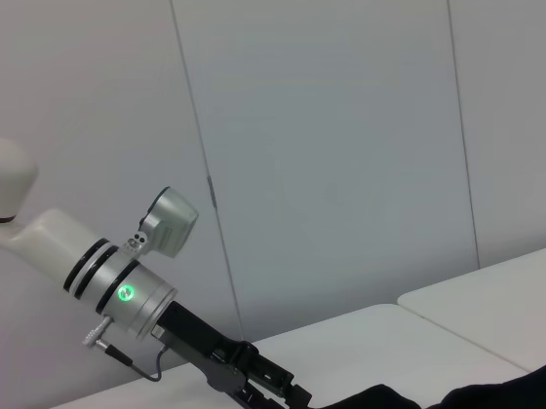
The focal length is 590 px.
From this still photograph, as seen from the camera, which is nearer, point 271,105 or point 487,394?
point 487,394

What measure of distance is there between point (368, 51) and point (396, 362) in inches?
16.85

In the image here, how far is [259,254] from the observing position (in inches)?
32.94

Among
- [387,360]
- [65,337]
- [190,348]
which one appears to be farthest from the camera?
[65,337]

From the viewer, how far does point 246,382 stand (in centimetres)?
54.0

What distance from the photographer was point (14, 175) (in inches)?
20.04

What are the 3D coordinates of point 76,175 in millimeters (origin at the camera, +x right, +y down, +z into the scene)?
(-247, -36, 752)

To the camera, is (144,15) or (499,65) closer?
(144,15)

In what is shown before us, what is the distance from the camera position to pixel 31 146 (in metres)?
0.730

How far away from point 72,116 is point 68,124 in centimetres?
1.1

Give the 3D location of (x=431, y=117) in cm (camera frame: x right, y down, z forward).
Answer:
(23.4, -12.9, 87.4)

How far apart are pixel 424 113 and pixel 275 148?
9.17 inches

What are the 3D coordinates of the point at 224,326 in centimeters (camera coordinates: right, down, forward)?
(-6.8, 17.3, 83.7)

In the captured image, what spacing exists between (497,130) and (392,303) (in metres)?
0.310

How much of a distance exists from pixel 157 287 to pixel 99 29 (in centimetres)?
36.6

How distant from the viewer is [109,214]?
0.770 meters

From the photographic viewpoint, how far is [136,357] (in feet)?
2.625

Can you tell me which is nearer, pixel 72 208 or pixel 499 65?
pixel 72 208

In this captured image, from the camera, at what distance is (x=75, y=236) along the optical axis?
20.74 inches

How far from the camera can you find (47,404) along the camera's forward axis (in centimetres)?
77.5

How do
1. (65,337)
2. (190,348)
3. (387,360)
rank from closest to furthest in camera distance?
(190,348)
(387,360)
(65,337)

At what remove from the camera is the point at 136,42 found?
0.745 m

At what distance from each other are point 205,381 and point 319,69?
0.435 meters
